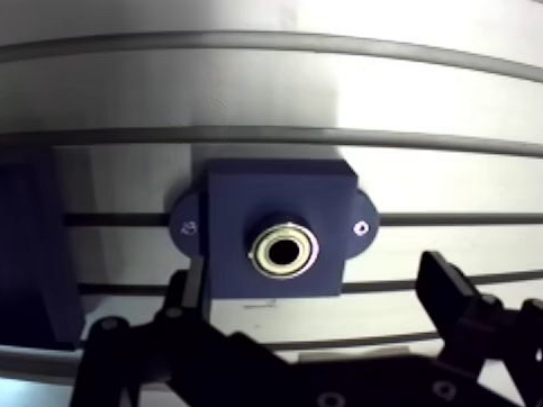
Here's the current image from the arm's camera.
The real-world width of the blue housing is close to 78 millimeters.
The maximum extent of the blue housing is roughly 119 millimeters.
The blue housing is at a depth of 216 millimeters.
